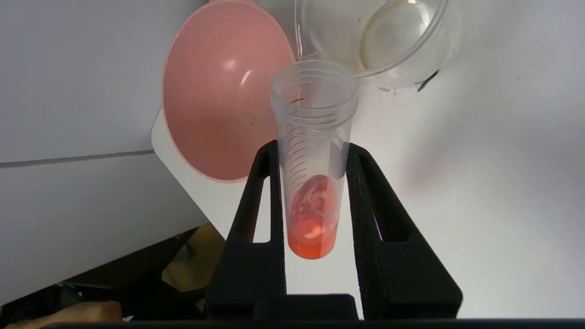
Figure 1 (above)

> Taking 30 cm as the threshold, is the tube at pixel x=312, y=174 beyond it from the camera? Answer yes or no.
no
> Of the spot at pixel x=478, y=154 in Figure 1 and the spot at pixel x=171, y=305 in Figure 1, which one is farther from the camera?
the spot at pixel x=171, y=305 in Figure 1
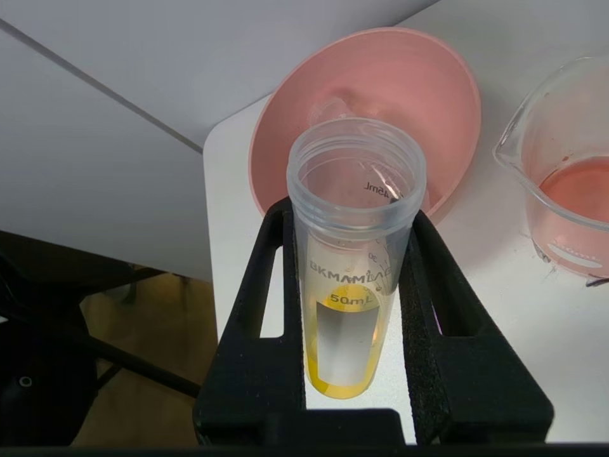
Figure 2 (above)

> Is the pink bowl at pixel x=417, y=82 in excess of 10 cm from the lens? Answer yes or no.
yes
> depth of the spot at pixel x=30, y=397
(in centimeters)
79.7 cm
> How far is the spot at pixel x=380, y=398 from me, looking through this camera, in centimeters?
27.3 cm
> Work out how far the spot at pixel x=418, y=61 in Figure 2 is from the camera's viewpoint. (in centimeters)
25.6 cm
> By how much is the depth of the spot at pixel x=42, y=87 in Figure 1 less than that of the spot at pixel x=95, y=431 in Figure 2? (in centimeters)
119.5 cm
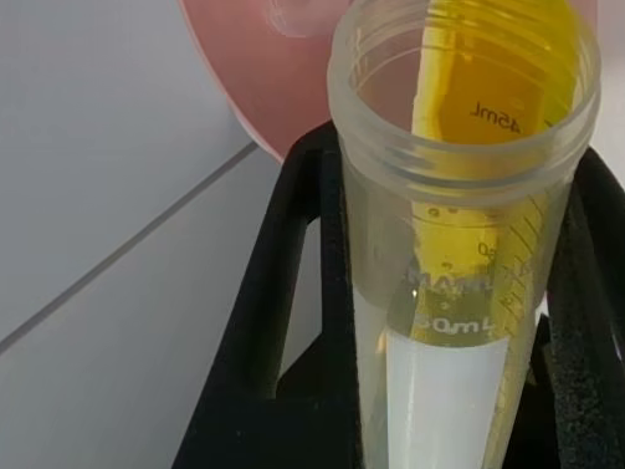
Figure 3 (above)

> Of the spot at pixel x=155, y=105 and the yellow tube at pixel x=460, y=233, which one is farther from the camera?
the spot at pixel x=155, y=105
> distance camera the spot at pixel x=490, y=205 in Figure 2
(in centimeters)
27.2 cm
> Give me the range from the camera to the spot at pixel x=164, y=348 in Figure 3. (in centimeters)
53.9 cm
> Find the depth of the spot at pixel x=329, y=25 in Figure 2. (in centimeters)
33.8 cm
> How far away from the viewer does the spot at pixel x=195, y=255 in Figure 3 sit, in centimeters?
50.7 cm
